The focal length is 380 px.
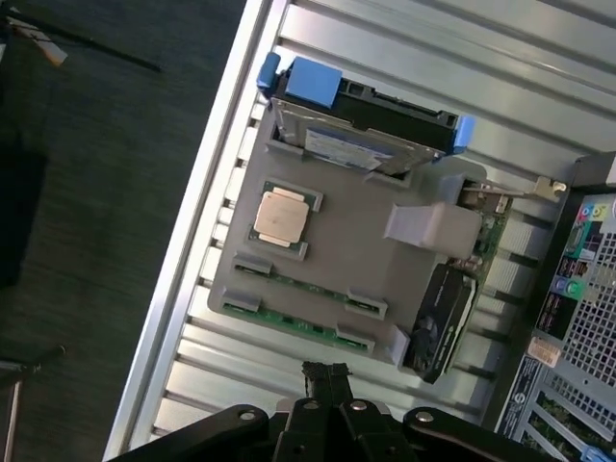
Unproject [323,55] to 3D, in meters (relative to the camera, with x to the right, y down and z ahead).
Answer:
(0.016, -0.169, 0.355)

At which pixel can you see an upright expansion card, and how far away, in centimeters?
(438, 322), 30.1 centimeters

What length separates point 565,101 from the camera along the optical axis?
35.9cm

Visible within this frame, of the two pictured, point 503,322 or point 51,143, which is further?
point 51,143

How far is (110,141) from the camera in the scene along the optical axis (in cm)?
118.0

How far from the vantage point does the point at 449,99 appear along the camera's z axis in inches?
14.10

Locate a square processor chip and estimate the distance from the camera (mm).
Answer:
(281, 215), 342 mm

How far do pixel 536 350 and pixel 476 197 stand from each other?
0.158 meters

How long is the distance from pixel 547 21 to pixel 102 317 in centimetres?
131.7

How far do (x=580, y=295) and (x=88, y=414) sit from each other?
4.671 feet

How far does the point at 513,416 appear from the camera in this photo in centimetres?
36.1

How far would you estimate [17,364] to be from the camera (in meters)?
1.089

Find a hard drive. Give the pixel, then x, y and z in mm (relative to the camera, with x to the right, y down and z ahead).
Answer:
(361, 126), at (29, -59, 206)

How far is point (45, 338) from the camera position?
1213 millimetres

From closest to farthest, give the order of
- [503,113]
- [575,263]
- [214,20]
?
[575,263]
[503,113]
[214,20]

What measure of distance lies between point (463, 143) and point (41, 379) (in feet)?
4.881

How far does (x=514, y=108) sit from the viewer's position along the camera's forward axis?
359 mm

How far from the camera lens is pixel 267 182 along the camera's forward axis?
34.3 cm

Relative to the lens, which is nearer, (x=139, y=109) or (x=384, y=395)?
(x=384, y=395)

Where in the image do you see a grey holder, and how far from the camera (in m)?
(356,242), 0.357 m

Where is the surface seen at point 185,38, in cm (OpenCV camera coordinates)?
(-37.8, -60.9, 116.5)
